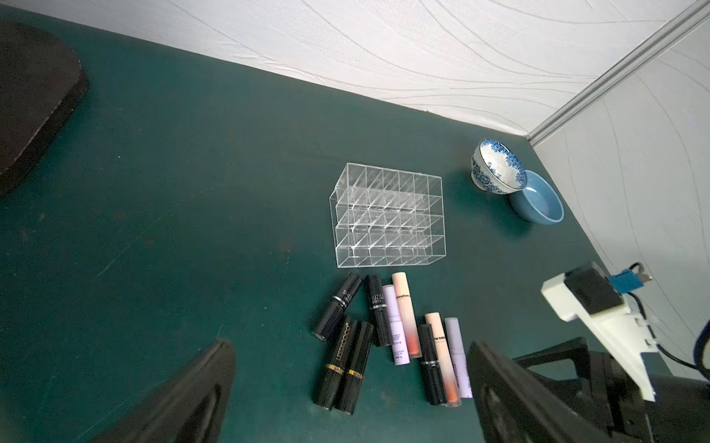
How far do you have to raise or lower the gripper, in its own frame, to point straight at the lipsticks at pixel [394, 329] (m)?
Down by 0.150 m

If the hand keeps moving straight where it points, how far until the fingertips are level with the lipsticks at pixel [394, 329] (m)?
0.135 m

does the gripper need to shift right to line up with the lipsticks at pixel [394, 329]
Yes

